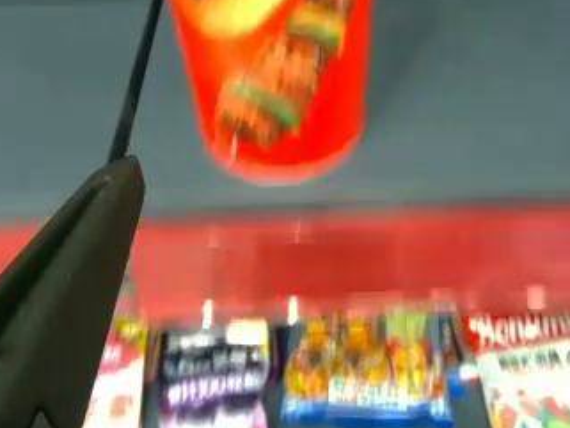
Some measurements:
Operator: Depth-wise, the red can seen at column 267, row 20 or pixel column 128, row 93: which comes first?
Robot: the red can seen at column 267, row 20
